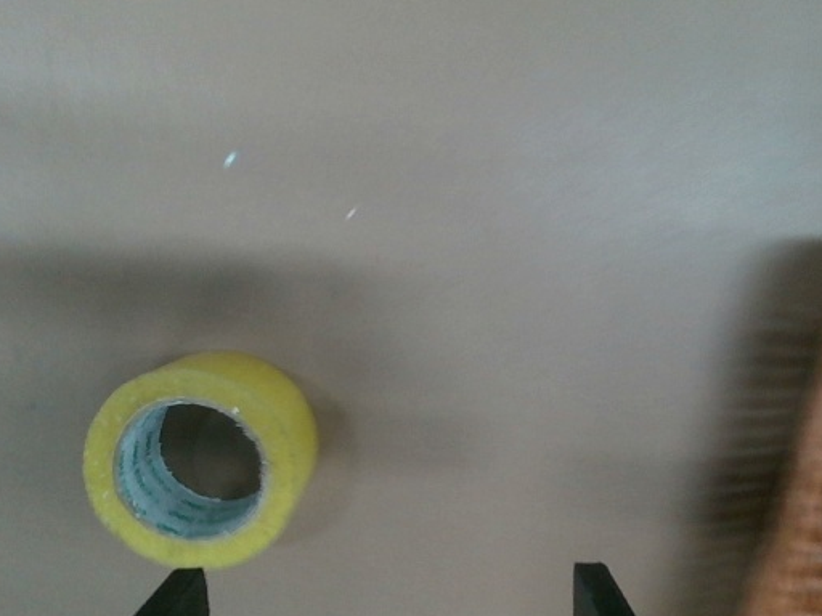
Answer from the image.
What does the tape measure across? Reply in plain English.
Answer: Probably around 105 mm.
